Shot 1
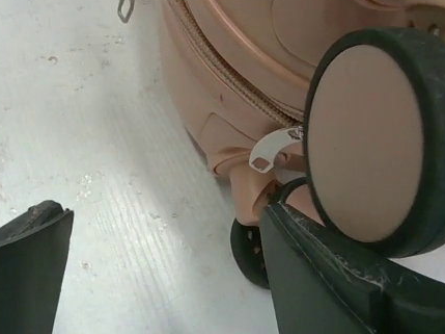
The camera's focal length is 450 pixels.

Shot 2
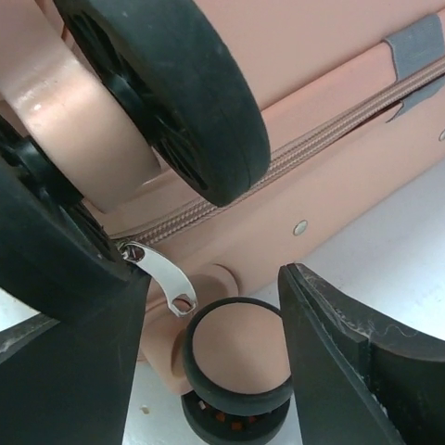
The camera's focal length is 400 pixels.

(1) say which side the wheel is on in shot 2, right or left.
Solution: left
